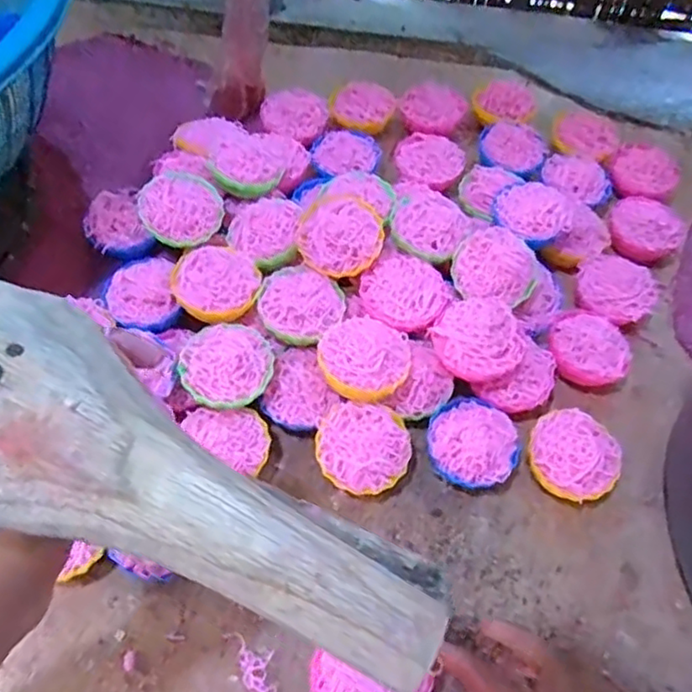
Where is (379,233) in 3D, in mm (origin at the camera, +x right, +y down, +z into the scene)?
(23, -80, 450)

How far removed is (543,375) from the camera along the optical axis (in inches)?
17.61

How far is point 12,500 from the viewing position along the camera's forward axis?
0.16m

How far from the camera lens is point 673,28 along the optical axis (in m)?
0.74

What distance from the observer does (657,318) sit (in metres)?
0.51

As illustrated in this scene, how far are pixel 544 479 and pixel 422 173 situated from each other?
0.28 metres

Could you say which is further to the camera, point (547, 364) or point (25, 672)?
point (547, 364)

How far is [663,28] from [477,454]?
0.61m

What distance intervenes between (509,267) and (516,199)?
3.16 inches

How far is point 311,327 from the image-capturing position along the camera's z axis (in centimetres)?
43.8

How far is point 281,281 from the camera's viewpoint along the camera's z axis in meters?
0.45

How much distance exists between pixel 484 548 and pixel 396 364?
13.2 centimetres

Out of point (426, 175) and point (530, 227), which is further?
point (426, 175)

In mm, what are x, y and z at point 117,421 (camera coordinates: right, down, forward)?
(-60, 20, 169)

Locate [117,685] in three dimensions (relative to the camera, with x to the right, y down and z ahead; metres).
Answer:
(-0.130, 0.193, 0.362)

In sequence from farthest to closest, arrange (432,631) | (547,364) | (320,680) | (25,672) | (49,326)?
(547,364)
(25,672)
(320,680)
(49,326)
(432,631)

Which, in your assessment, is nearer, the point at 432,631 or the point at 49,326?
the point at 432,631

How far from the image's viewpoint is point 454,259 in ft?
1.54

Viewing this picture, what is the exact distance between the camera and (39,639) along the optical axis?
1.233 feet

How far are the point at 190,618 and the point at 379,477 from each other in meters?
0.14

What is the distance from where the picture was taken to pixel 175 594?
0.39m

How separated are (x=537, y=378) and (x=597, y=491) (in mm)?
84

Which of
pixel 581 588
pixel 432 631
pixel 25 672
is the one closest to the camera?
pixel 432 631
